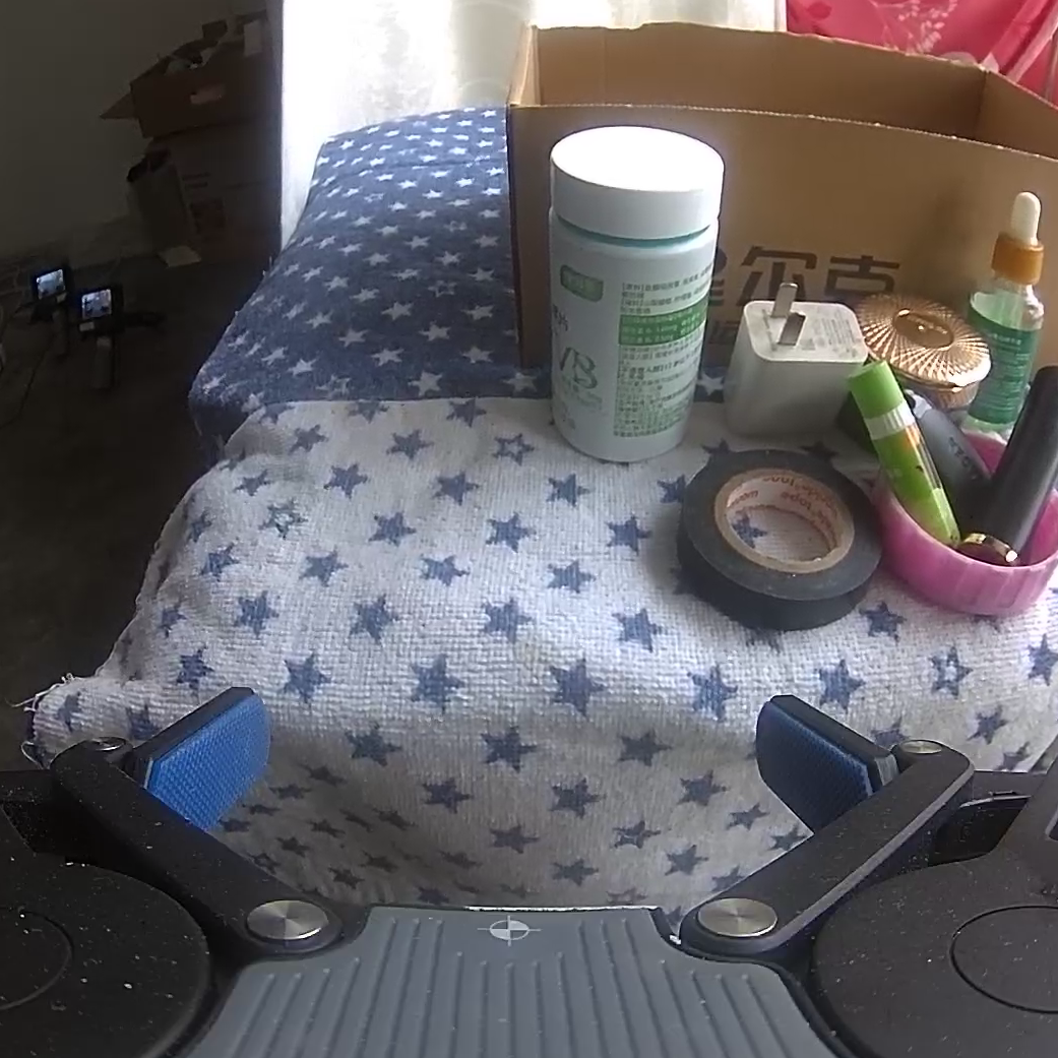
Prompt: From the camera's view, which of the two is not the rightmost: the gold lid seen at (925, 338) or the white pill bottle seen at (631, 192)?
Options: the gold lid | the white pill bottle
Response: the white pill bottle

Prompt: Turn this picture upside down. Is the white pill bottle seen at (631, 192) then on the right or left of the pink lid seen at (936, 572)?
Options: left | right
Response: right

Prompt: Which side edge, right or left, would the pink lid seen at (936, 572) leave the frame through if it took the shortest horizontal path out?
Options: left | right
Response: right

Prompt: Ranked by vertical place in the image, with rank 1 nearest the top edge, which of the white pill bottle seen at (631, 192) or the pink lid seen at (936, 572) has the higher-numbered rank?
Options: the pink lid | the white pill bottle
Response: the pink lid

